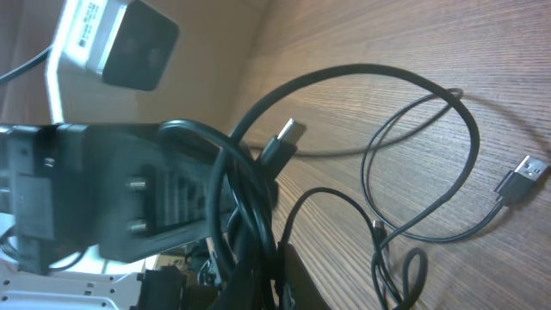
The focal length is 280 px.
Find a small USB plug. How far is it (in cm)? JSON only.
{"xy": [517, 184], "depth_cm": 18.2}
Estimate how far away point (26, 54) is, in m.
0.710
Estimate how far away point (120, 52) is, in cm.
13.0
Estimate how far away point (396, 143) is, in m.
0.280
